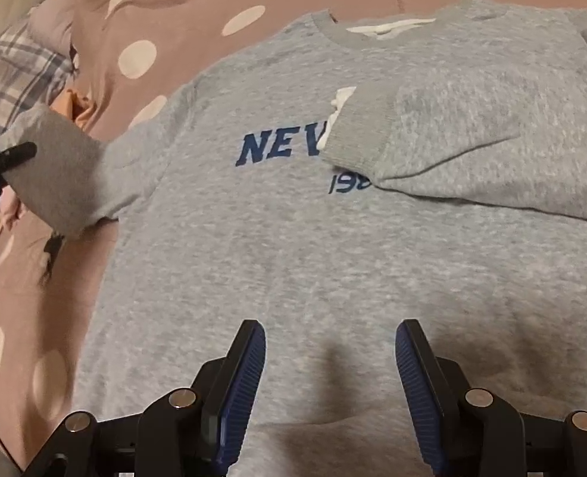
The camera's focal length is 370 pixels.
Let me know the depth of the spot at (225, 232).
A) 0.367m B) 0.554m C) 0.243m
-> C)
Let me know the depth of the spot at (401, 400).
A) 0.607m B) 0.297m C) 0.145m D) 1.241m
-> C)
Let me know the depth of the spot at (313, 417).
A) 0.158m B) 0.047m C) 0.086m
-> A)
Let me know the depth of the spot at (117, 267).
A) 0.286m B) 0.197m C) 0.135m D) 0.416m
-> A)
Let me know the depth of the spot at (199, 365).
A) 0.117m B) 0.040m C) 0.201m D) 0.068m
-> C)
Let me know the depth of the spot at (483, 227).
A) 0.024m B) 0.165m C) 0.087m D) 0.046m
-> B)
